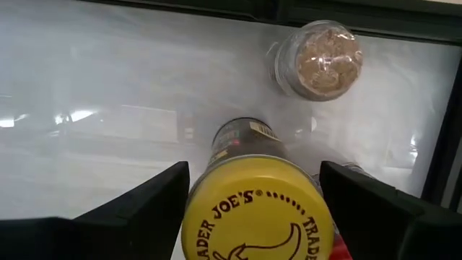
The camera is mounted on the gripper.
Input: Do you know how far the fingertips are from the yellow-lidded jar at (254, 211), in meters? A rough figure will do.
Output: 0.04
